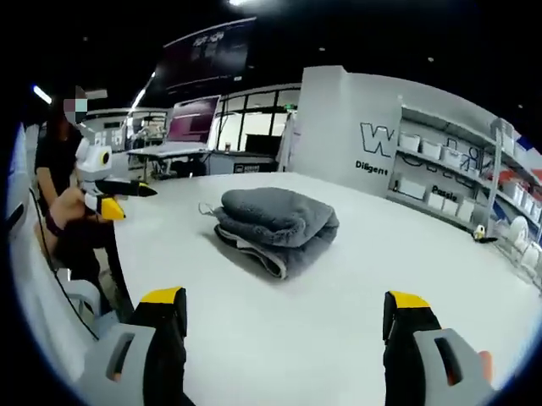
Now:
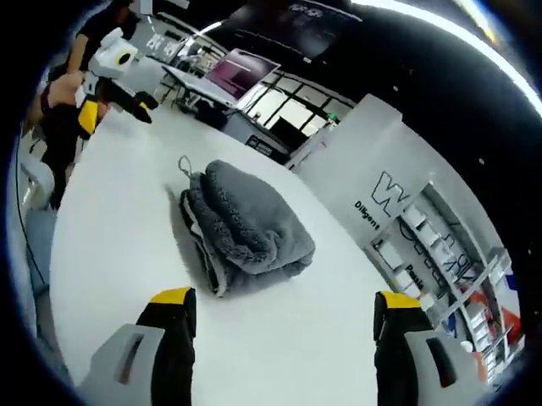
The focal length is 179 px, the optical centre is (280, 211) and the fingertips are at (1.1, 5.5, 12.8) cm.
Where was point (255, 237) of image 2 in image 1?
[284, 220]
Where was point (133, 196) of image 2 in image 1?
[180, 250]
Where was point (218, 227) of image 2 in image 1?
[256, 229]
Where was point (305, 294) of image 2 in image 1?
[350, 253]
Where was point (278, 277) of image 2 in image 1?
[321, 246]
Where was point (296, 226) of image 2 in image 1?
[311, 202]
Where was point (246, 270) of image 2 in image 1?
[291, 245]
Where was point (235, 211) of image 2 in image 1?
[260, 213]
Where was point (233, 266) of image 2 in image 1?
[281, 248]
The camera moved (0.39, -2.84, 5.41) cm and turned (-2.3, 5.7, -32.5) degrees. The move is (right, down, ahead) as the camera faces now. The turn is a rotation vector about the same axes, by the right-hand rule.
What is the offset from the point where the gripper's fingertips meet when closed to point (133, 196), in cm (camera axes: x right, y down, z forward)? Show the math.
Same point in image 1: (180, 250)
Lens distortion: too large to triangulate
Estimated depth ~ 16.8 cm
Right of the camera ~ -18.6 cm
Down from the camera ~ -1.9 cm
Offset = (right, down, depth) - fingertips = (-18.6, -1.9, 16.8) - (1.1, 5.5, 12.8) = (-19.7, -7.4, 4.0) cm
Between the fingers? no
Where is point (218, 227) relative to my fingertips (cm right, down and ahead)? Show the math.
Same point in image 1: (256, 229)
Lens distortion: small
Corrected for the turn = (256, 229) rotated by (2.3, -5.7, 32.5) degrees = (234, 201)
Shift in y = 201 - 227 = -26 px
Pixels from centre = 201 - 211 = -10 px
Depth = (focal length * move down - pixels from centre * move ahead) / shift = (179 * (-2.84) - (-10) * 5.41) / (-26) = (-508.36 - (-54.1)) / (-26) = -454.26 / (-26) = 17.5 cm
Right of the camera ~ -6.3 cm
Down from the camera ~ 1.7 cm
Offset = (right, down, depth) - fingertips = (-6.3, 1.7, 17.5) - (1.1, 5.5, 12.8) = (-7.4, -3.8, 4.7) cm
Between the fingers? no
